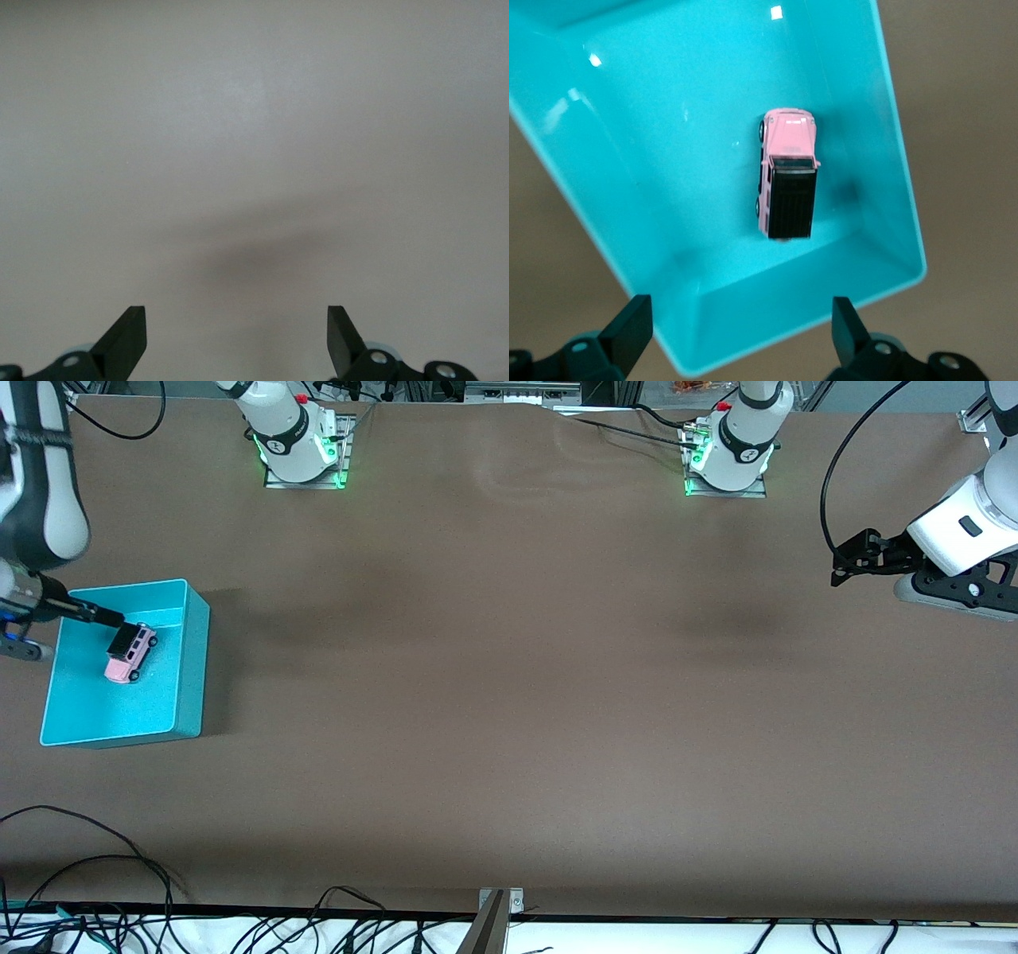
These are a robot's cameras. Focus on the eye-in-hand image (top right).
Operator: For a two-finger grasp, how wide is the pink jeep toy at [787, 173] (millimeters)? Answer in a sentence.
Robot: The width across the pink jeep toy at [787, 173] works out to 53 mm.
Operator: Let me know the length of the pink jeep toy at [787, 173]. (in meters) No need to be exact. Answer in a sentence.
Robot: The physical length of the pink jeep toy at [787, 173] comes to roughly 0.13 m.
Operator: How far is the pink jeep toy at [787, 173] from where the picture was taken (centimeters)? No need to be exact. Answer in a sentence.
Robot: Relative to the camera, the pink jeep toy at [787, 173] sits at a depth of 27 cm.
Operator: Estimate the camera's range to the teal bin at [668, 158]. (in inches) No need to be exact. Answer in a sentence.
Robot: In this image, the depth of the teal bin at [668, 158] is roughly 12 in.
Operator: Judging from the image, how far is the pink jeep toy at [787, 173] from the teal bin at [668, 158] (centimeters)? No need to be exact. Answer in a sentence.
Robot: The 3D distance between the pink jeep toy at [787, 173] and the teal bin at [668, 158] comes to 12 cm.
